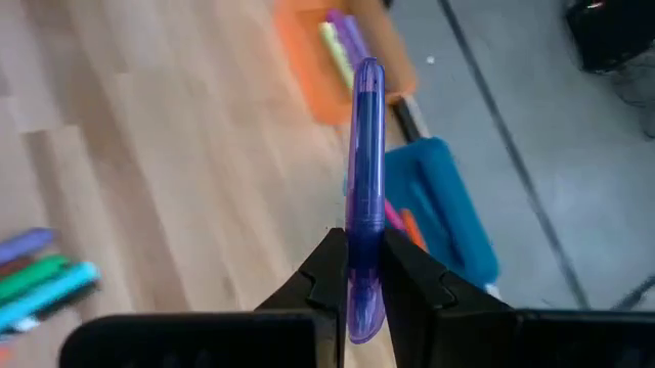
Q: Taking depth into account, what's the distance between the spot at 55,217 and the spot at 6,337? (in centimeters) Answer in a sentence.
A: The spot at 55,217 and the spot at 6,337 are 10.1 centimetres apart.
Q: Measure how much further back the spot at 606,36 is relative to the spot at 185,216. (in centimeters) Answer in a sentence.
A: Measured from the camera, the spot at 606,36 sits behind the spot at 185,216 by 177.1 centimetres.
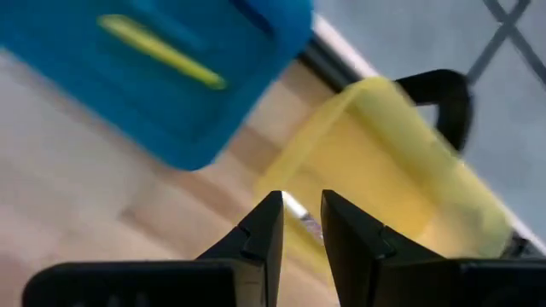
Q: Taking depth into account, what's the distance between the spot at 503,31 and the spot at 268,93? (in centimeters) Answer in a sentence.
A: The spot at 503,31 and the spot at 268,93 are 148.4 centimetres apart.
Q: Measure how much further back the spot at 528,144 is relative to the spot at 126,152. (in centimeters) Answer in a sentence.
A: Measured from the camera, the spot at 528,144 sits behind the spot at 126,152 by 108.7 centimetres.
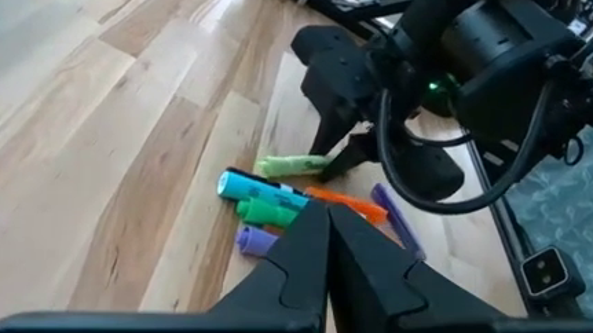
Q: Taking depth into account, what's the distance between the spot at 256,26 and the spot at 229,54? (in centimeters) Answer in a sentence.
A: The spot at 256,26 and the spot at 229,54 are 10.6 centimetres apart.
Q: Measure how much further back the spot at 556,220 is relative to the spot at 114,94. (in centimeters) Answer in a sentence.
A: Measured from the camera, the spot at 556,220 sits behind the spot at 114,94 by 231.7 centimetres.
